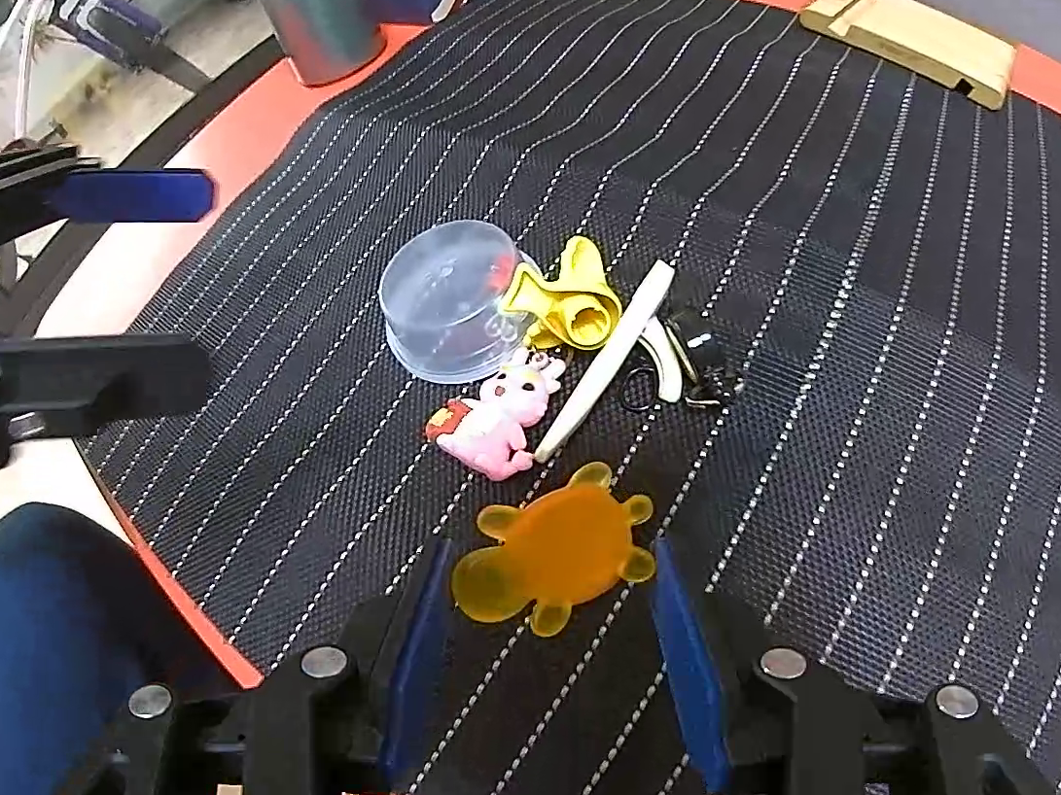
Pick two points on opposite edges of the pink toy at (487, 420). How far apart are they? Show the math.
Real size ≈ 3.4 cm
Edges: (471, 467), (506, 366)
Size in the image = √((506 − 471)² + (467 − 366)²) = 107 px
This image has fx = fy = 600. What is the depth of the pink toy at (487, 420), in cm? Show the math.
Depth = focal length × real size / size in the image = 600 × 3.4 / 107 = 19.1 cm
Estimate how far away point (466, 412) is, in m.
0.183
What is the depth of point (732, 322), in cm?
19.3
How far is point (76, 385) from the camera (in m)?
0.085
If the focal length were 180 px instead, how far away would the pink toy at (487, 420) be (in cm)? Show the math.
Depth = focal length × real size / size in the image = 180 × 3.4 / 107 = 5.7 cm
